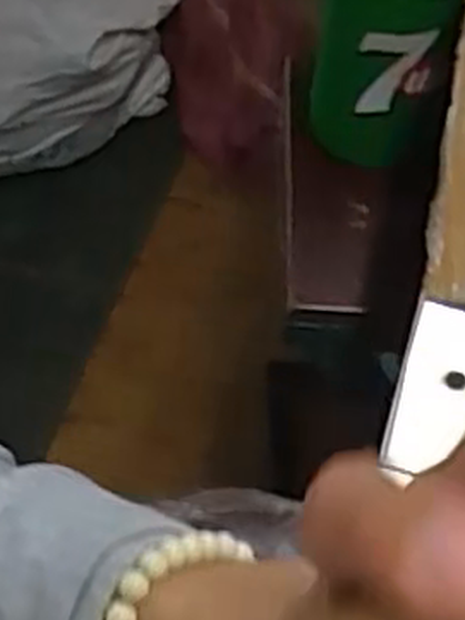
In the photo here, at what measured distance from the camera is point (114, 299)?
1.560m

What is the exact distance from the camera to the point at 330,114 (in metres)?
0.879

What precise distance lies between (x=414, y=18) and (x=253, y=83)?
913 millimetres

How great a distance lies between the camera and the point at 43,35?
1405 millimetres

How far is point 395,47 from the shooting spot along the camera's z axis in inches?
31.53

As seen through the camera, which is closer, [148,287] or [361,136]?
[361,136]

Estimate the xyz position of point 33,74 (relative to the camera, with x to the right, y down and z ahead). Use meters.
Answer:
(-0.277, -0.328, 1.432)

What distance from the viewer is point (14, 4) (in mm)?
1386

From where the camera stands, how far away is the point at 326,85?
2.819ft

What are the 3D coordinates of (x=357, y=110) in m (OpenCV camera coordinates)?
(0.102, -0.163, 0.864)

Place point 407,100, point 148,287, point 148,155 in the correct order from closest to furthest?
point 407,100, point 148,287, point 148,155

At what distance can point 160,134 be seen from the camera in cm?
171.4

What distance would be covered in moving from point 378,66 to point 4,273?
930 millimetres

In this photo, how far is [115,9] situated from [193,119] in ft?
0.858

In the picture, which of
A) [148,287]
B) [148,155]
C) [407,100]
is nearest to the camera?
[407,100]

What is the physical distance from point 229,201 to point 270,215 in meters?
0.069

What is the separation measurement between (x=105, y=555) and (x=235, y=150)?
55.05 inches

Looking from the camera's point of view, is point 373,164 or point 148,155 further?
point 148,155

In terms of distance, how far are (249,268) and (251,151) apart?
21.1 centimetres

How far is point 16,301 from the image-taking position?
1.596 m

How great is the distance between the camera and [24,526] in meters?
0.299

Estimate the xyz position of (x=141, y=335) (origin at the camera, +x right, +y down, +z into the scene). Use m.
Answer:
(-0.134, 0.037, 1.547)
